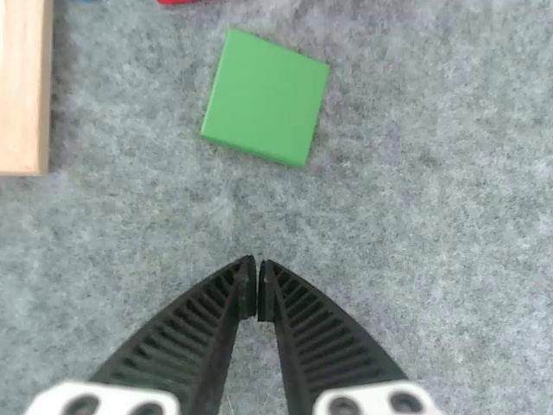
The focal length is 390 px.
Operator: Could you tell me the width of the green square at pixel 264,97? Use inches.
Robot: Close to 1.4 in.
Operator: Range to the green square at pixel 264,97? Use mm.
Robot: It's 123 mm away.
